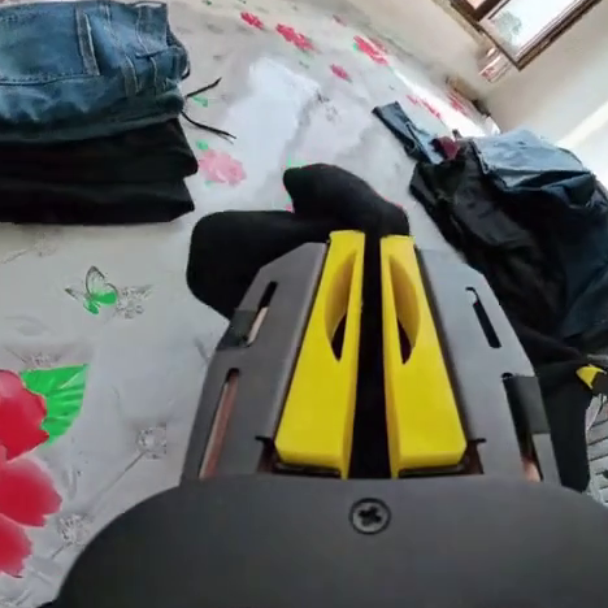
The camera's distance to the spot at (596, 111) comes out to 6 feet.
The distance from the camera to the spot at (308, 9) is 5 feet.
The camera's distance to the spot at (489, 35) comes out to 6 feet.
Straight-line distance, the spot at (95, 303) to the spot at (559, 21): 10 feet.
The spot at (559, 21) is at a depth of 5 feet.
The spot at (98, 264) and the spot at (489, 35) are 10 feet apart.
The distance of the spot at (308, 9) from the spot at (233, 139) is about 4 feet.
